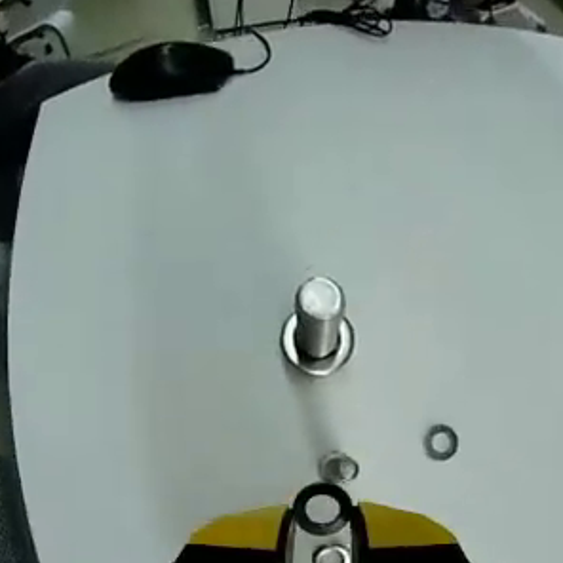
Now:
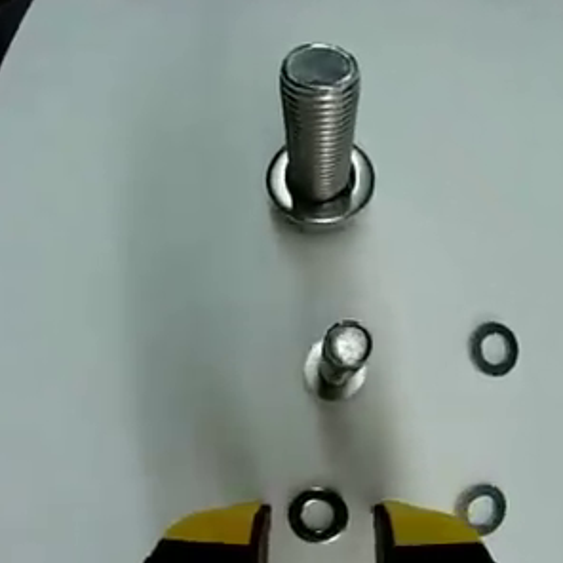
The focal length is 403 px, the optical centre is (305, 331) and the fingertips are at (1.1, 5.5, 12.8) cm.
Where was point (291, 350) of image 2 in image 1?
[300, 462]
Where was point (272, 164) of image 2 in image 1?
[281, 328]
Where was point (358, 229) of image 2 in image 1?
[344, 377]
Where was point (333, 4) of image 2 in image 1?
[312, 136]
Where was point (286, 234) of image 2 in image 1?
[291, 377]
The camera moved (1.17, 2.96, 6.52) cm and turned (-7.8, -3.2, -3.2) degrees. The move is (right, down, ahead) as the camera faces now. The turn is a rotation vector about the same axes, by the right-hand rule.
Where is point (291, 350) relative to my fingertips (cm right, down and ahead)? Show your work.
In image 1: (300, 462)
Lens distortion: too large to triangulate
Depth: about 13.5 cm
Right of the camera = (x - centre x) * depth / focal length = (291 - 305) * 13.5 / 403 = -0.5 cm
Down from the camera = (y - centre y) * depth / focal length = (350 - 331) * 13.5 / 403 = 0.6 cm
Offset = (right, down, depth) - fingertips = (-0.5, 0.6, 13.5) - (1.1, 5.5, 12.8) = (-1.6, -4.9, 0.7) cm
Would closing now pinch that exact spot? no
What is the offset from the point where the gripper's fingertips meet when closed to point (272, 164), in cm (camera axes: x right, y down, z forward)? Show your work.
In image 1: (281, 328)
Lens distortion: too large to triangulate
Depth: about 13.4 cm
Right of the camera: about -1.2 cm
Down from the camera: about -5.9 cm
Offset = (right, down, depth) - fingertips = (-1.2, -5.9, 13.4) - (1.1, 5.5, 12.8) = (-2.3, -11.4, 0.6) cm
Would closing now pinch that exact spot? no
